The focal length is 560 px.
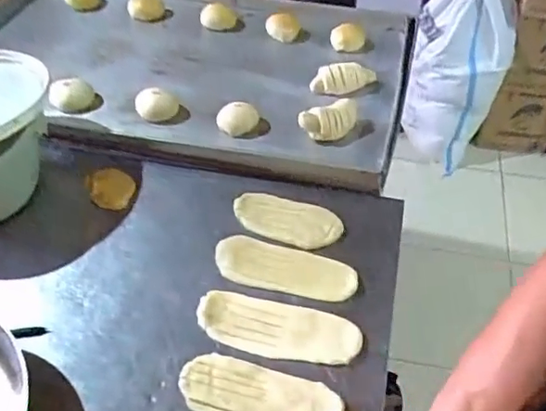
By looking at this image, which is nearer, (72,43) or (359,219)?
(359,219)

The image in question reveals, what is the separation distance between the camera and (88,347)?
0.585 metres

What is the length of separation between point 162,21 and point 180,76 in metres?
0.169

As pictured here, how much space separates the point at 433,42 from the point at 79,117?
1376 millimetres

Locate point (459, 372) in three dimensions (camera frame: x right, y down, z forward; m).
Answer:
(0.141, 0.126, 0.416)

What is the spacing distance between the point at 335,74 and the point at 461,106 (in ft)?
3.585

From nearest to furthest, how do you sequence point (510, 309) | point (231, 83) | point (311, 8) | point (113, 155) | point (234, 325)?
1. point (510, 309)
2. point (234, 325)
3. point (113, 155)
4. point (231, 83)
5. point (311, 8)

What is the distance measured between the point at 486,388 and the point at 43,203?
0.567 metres

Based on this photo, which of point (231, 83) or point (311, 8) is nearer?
point (231, 83)

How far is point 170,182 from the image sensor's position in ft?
2.460

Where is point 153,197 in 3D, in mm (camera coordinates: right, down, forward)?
(-154, -11, 727)

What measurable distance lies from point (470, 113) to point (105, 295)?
60.67 inches

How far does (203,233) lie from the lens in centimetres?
68.2

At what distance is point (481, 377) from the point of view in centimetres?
39.8

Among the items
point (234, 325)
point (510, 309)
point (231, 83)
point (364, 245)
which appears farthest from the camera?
point (231, 83)

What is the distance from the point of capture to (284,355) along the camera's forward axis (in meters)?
0.566

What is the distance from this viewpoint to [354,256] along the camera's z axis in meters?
0.642

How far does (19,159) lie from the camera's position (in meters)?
0.651

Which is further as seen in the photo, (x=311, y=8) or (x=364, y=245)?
(x=311, y=8)

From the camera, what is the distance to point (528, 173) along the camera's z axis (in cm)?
199.4

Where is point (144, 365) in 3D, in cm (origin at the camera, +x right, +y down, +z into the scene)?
(-13.0, 16.1, 56.6)

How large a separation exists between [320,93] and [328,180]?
0.202m

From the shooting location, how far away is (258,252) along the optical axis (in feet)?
2.131
